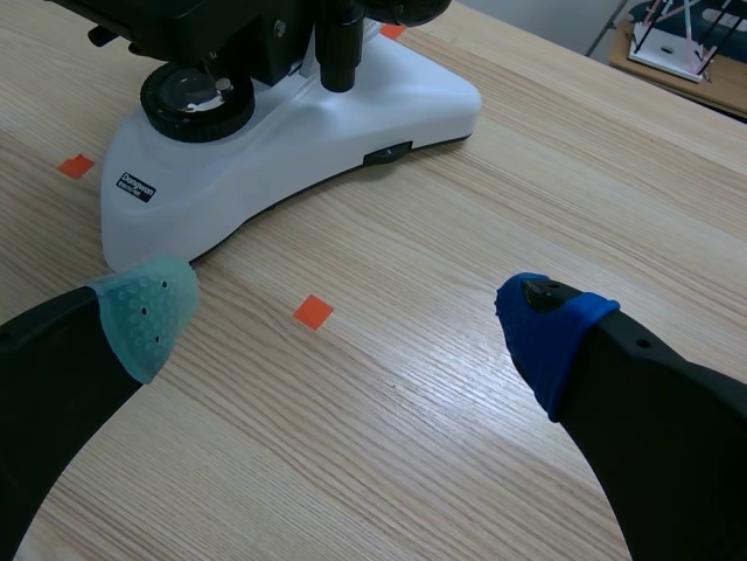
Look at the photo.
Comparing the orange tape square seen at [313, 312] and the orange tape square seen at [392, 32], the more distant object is the orange tape square seen at [392, 32].
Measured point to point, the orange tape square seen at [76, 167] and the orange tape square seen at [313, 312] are 21.5 centimetres apart.
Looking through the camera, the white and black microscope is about 27.6 centimetres away.
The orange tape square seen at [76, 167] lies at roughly 33.8 centimetres from the camera.
